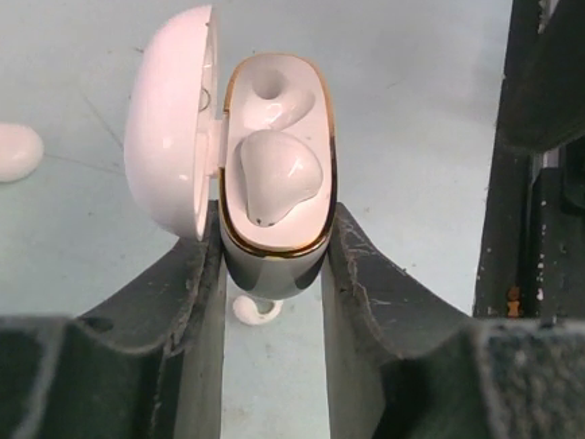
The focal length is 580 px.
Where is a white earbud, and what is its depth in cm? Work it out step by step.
Location: (276, 159)
Opposite edges: (276, 131), (287, 212)
Size in the image = √((287 − 276)² + (212 − 131)²) = 82 px
Actual size ≈ 1.5 cm
Depth = focal length × actual size / size in the image = 580 × 1.5 / 82 = 10.6 cm
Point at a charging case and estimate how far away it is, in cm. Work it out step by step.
Location: (189, 129)
Opposite edges: (133, 96), (333, 207)
Size in the image = √((333 − 133)² + (207 − 96)²) = 229 px
Actual size ≈ 4.2 cm
Depth = focal length × actual size / size in the image = 580 × 4.2 / 229 = 10.6 cm
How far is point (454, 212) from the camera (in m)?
0.362
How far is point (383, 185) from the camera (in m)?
0.373
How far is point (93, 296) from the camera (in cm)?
30.9
